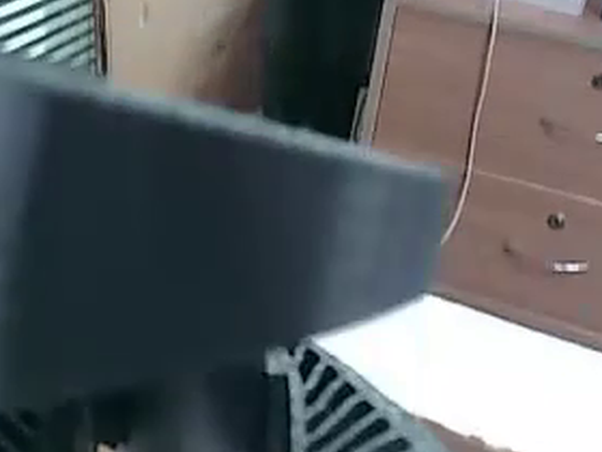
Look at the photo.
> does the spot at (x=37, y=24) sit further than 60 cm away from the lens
Yes.
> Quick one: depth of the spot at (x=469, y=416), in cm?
41.7 cm.
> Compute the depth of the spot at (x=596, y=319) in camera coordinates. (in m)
1.238 m.
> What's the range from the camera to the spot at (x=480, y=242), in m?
1.251 m.
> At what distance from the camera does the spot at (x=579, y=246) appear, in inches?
47.3 in.
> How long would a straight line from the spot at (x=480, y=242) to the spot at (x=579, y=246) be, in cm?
11.8 cm.
